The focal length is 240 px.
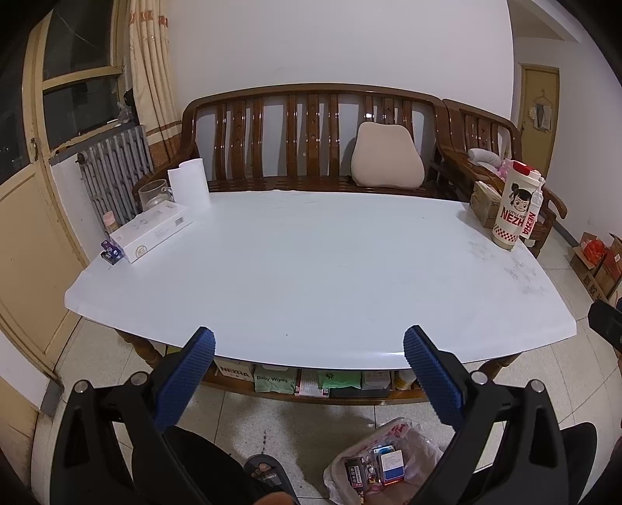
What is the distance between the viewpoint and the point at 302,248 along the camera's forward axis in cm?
42.5

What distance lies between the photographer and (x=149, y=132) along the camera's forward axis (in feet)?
3.251

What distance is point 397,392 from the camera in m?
0.517

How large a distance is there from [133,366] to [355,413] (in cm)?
87.3

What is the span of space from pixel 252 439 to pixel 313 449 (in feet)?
0.611

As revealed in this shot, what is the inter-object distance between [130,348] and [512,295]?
50.24 inches

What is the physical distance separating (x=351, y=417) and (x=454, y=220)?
0.637m

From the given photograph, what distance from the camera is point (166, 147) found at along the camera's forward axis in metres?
1.121

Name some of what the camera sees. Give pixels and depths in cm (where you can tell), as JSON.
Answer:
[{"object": "wooden bench", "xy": [311, 144], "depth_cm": 127.5}, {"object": "white box", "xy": [152, 231], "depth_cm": 42.6}, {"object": "paper roll", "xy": [189, 183], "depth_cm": 50.4}, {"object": "white table", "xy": [311, 264], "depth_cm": 39.0}, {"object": "clear plastic trash bag", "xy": [383, 462]}, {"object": "glass jar", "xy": [154, 192]}]

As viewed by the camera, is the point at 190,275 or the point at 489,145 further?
the point at 489,145

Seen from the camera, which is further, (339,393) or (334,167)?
(334,167)

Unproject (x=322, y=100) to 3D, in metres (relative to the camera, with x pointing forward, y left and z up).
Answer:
(1.201, -0.078, 0.976)

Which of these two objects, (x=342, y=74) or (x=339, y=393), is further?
(x=342, y=74)

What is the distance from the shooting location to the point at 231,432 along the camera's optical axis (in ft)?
1.883

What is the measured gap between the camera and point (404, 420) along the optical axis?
41.3 cm

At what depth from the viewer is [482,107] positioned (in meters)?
1.065

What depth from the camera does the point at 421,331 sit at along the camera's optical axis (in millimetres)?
98

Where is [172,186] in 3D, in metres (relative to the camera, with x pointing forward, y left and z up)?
(0.499, 0.340, 0.186)
